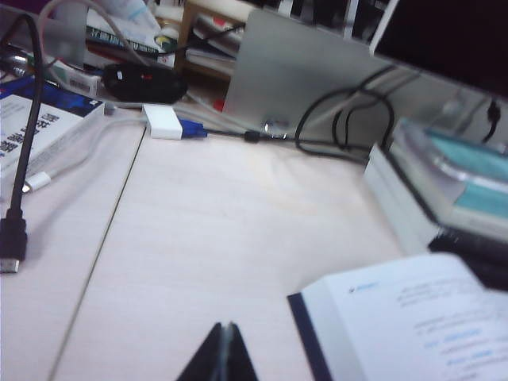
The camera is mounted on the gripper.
Measured along the approach axis, the fingertips are short of the book at column 415, row 317 by 13 cm.
Compared with the fingertips, the book at column 415, row 317 sits off to the side by 12 cm to the right.
